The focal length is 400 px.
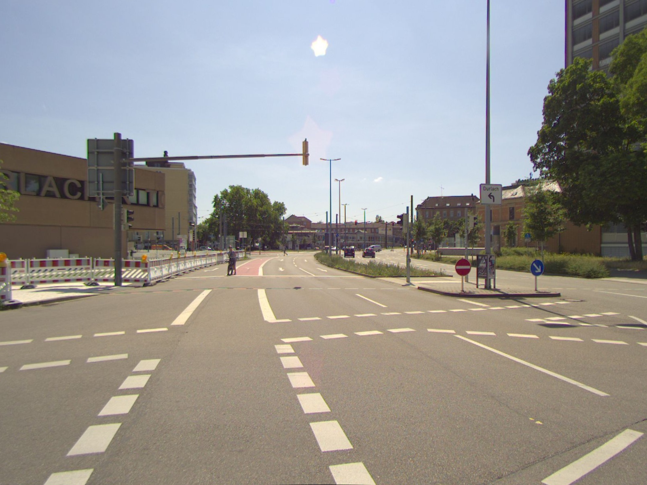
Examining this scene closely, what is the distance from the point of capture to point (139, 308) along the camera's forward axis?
30.8 feet

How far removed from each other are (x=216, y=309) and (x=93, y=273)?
1445 centimetres

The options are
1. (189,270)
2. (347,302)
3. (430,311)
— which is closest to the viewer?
(430,311)

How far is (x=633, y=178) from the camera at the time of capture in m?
26.8

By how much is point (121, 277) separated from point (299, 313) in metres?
11.6

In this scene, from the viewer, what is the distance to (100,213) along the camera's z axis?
96.4 ft

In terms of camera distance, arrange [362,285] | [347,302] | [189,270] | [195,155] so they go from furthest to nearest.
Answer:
[189,270]
[195,155]
[362,285]
[347,302]

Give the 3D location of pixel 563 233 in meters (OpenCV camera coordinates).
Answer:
(29.10, -1.08, 48.30)

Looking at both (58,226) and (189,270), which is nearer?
(189,270)

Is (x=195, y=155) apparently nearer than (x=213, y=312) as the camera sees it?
No

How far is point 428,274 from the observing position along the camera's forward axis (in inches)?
847

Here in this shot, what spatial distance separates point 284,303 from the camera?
33.8 feet

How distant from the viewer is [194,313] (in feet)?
28.4

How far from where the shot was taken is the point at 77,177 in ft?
92.2

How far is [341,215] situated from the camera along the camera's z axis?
7210 centimetres

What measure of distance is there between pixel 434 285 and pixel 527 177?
20.7 m

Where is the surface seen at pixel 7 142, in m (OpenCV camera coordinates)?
(-19.23, -5.87, 24.37)

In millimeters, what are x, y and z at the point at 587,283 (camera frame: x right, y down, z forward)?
(12302, 1825, 18521)

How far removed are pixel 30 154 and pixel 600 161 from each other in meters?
37.8

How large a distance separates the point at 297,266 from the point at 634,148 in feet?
80.1

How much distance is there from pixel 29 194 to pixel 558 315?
2945 cm

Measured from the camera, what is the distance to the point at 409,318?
8.37 metres

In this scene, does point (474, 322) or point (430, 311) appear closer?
point (474, 322)
